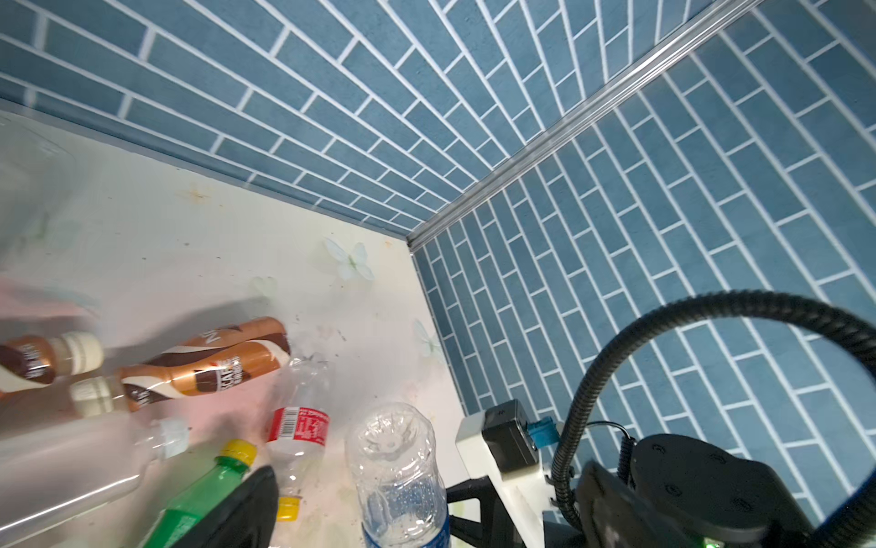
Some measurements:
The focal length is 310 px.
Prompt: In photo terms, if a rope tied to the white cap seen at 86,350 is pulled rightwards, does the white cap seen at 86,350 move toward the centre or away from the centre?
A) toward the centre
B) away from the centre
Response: A

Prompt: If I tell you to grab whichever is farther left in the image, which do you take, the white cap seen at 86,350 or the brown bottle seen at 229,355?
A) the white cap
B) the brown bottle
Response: A

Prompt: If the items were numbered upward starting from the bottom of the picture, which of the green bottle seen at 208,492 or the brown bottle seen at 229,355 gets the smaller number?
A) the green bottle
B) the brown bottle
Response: A

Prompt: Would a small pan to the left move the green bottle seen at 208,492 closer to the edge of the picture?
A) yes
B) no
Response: B

